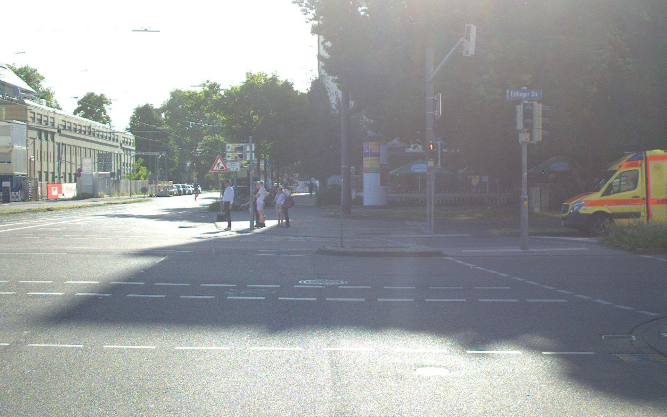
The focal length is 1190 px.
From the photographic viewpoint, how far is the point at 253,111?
251 feet

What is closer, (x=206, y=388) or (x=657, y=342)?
(x=206, y=388)

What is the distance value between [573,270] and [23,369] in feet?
42.9

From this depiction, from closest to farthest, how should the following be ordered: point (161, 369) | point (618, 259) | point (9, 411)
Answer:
point (9, 411) < point (161, 369) < point (618, 259)

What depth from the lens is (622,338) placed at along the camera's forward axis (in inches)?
501

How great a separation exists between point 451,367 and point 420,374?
54 cm

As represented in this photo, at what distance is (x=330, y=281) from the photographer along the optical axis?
62.6 feet

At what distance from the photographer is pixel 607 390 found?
9.52 metres

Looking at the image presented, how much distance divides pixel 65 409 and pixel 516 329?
6369 mm

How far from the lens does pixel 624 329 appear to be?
13.5m

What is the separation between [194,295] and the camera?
16632 millimetres

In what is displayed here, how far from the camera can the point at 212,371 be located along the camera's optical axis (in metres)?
10.1

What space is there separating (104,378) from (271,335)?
121 inches

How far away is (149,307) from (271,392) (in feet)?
20.6

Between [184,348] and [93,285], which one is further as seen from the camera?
[93,285]

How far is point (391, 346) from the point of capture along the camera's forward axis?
11722 millimetres

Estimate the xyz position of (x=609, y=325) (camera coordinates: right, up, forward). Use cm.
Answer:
(325, -140, 1391)

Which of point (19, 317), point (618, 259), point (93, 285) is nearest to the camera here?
point (19, 317)

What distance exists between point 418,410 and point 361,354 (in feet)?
8.83

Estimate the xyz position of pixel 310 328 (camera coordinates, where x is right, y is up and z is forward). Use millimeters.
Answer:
(-231, -1362, 13188)

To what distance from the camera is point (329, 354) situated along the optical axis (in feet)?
36.7

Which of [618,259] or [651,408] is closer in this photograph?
[651,408]

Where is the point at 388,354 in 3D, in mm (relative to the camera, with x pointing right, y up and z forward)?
(549, -1427, 11409)
